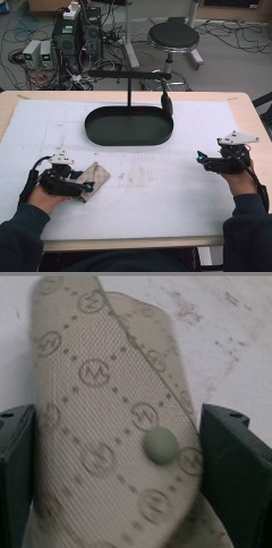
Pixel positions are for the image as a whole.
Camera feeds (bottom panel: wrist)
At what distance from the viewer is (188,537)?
92mm

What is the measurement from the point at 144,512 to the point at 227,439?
0.027m

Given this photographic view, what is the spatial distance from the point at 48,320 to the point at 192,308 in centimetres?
9.6

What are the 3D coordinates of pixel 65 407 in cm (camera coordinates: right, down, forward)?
(-1.9, -0.1, 9.3)

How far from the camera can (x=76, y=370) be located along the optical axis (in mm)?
97

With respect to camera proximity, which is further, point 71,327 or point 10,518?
point 71,327

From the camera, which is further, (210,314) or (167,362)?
(210,314)

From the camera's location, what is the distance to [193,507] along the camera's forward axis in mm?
96

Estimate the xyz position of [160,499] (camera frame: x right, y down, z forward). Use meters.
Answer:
(0.006, 0.022, 0.089)

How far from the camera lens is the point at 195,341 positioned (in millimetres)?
169

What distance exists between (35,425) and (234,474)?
0.178ft

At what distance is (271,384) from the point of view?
0.563 ft

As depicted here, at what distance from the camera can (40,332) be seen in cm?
10.5

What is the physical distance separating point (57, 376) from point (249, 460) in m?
0.054

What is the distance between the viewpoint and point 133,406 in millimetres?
96

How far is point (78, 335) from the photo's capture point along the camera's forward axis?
10.2cm

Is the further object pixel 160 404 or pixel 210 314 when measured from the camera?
pixel 210 314

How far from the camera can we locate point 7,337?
136 millimetres

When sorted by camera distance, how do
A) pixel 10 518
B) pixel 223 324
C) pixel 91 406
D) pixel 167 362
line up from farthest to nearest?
pixel 223 324
pixel 167 362
pixel 91 406
pixel 10 518

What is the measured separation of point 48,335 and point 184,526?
0.067 m

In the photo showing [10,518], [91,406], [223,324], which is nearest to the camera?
[10,518]

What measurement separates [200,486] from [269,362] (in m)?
0.104

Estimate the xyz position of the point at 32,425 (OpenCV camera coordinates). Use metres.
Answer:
(-0.029, 0.004, 0.093)
